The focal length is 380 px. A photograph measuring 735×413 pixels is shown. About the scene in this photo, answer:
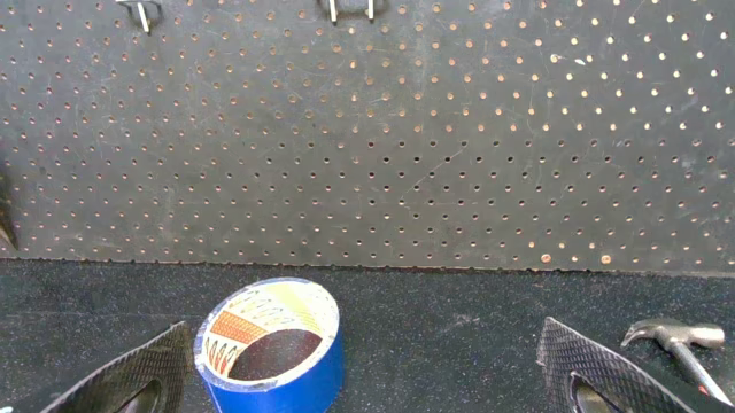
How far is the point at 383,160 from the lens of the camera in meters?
0.32

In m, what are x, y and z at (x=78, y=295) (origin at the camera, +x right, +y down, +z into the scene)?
(-0.266, 0.079, 0.346)

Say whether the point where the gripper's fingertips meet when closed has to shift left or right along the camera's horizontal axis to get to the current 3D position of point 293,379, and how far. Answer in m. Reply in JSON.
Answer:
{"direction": "left", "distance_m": 0.040}

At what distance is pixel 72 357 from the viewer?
0.28 metres

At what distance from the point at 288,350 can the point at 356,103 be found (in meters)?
0.20

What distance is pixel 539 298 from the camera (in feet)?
1.03

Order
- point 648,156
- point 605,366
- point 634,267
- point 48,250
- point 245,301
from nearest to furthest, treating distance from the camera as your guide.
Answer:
1. point 605,366
2. point 245,301
3. point 648,156
4. point 634,267
5. point 48,250

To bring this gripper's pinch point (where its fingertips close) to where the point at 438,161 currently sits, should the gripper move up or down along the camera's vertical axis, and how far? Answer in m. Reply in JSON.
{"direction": "up", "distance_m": 0.072}

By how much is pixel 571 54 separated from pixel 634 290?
0.20 meters

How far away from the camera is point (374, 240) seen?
0.35 metres

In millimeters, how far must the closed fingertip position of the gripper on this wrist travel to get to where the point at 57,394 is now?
64

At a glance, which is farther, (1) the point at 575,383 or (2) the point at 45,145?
(2) the point at 45,145

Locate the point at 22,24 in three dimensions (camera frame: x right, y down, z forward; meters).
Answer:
(-0.288, -0.156, 0.315)

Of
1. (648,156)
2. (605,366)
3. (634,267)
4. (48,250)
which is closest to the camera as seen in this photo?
(605,366)

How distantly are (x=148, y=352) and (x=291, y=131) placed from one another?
264 mm

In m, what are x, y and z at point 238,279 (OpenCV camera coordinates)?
(-0.120, 0.066, 0.355)

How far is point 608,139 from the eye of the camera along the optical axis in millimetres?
297

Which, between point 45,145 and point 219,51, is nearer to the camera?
point 219,51

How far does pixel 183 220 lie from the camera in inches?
14.35

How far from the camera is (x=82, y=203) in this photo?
369 mm

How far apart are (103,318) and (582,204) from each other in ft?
1.37

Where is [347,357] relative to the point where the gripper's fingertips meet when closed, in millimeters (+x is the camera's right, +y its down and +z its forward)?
(-14, 77, 175)

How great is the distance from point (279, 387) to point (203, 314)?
0.15 m

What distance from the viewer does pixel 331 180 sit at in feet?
1.09

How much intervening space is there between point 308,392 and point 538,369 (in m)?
0.16

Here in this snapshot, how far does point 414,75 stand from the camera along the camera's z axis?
296 millimetres

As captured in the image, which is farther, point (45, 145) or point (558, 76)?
point (45, 145)
